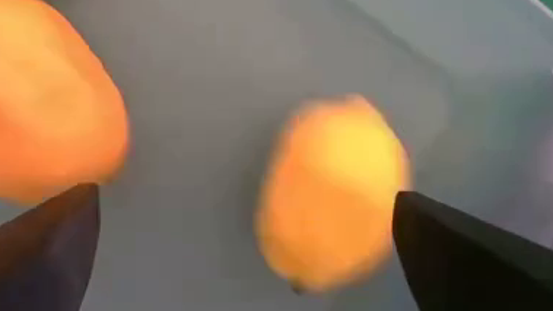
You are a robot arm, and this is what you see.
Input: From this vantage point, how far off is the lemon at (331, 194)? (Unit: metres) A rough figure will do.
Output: ~0.16 m
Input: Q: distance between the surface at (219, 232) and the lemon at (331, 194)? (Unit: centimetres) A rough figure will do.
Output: ~6 cm
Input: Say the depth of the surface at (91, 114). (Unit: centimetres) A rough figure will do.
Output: ~13 cm
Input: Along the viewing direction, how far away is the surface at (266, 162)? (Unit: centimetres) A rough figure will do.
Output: ~20 cm
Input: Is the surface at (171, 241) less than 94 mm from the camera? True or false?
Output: false
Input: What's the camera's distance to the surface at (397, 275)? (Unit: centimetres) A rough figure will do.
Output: ~22 cm
